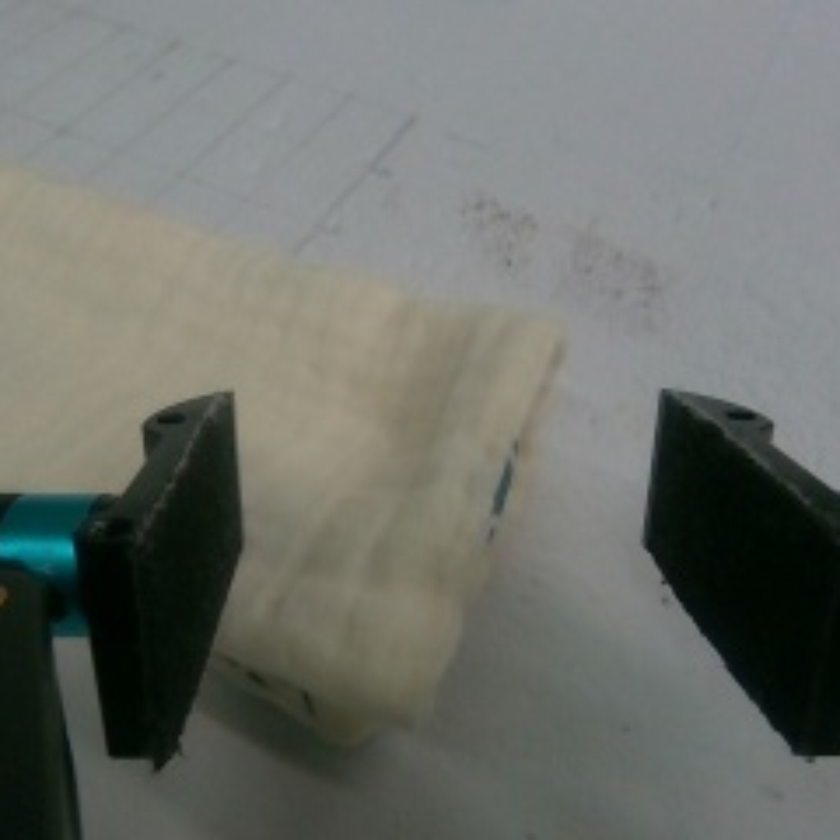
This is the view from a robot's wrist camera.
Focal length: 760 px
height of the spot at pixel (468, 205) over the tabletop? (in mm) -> about 0mm
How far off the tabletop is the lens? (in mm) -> about 117mm
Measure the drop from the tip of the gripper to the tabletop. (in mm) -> about 21mm
